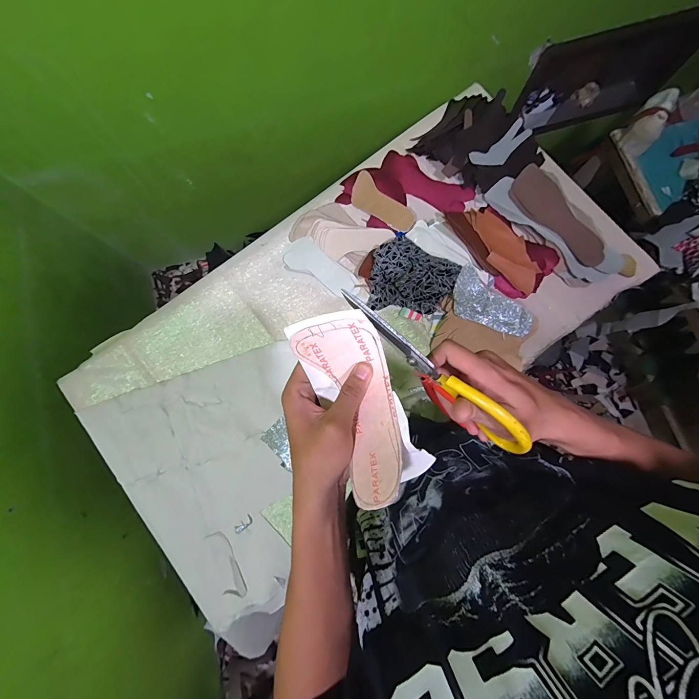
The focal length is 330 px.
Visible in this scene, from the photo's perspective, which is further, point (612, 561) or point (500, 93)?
point (500, 93)

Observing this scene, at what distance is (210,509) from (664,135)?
56.63 inches

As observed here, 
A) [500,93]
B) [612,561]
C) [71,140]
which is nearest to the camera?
[612,561]

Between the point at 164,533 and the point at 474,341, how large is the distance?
2.456ft

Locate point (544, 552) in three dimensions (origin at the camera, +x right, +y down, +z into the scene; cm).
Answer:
(14.4, 15.1, 24.4)

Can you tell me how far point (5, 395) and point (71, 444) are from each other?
20.7cm

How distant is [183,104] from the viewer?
85.5 centimetres

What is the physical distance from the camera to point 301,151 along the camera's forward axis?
1135 mm

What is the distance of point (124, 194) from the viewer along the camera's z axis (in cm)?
111.0

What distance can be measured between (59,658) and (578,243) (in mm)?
1481

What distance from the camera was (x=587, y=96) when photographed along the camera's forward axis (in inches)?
50.95

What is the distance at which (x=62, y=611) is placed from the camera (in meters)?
0.786

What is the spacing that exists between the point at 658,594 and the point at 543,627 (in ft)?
0.215

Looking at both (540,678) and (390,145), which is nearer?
(540,678)

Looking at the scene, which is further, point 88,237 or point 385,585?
point 88,237

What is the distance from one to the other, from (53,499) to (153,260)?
1.040 meters

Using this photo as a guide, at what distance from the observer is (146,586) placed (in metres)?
0.993

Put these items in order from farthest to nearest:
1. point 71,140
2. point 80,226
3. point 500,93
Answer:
point 80,226, point 71,140, point 500,93

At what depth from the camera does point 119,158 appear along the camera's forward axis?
3.097 feet

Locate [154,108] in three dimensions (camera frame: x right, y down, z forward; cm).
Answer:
(-49.5, -61.2, 83.7)

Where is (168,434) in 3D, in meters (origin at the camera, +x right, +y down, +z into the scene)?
(-0.383, 0.181, 0.698)

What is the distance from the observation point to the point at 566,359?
4.814ft

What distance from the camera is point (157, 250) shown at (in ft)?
4.810
